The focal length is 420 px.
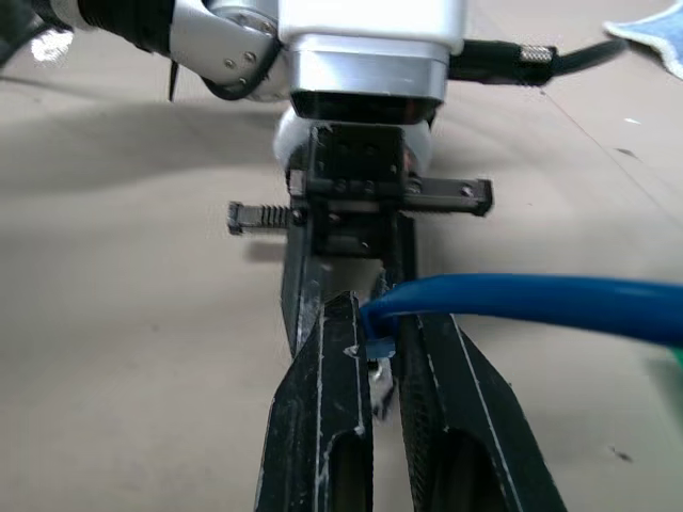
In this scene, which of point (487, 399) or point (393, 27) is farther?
point (393, 27)

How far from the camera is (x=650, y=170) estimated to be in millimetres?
254

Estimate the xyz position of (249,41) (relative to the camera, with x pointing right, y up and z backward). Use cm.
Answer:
(-3.9, 9.6, -18.6)

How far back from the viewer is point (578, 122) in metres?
0.285

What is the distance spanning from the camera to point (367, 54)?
0.092 meters

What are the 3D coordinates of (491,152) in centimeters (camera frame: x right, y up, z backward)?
(9.4, 6.3, -25.3)

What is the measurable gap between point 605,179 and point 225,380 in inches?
9.30

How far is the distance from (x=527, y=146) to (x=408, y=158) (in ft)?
0.462

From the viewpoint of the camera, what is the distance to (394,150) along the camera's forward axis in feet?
0.465

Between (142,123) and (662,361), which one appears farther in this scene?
(142,123)

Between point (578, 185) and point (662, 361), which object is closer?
point (662, 361)

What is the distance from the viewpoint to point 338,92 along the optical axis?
0.095 m

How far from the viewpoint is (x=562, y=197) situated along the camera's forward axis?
228 millimetres

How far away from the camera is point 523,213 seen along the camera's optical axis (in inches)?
8.48

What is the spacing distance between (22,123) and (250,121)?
0.424ft

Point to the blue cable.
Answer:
(534,305)

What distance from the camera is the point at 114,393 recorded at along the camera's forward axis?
141mm

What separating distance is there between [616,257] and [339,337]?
186 millimetres
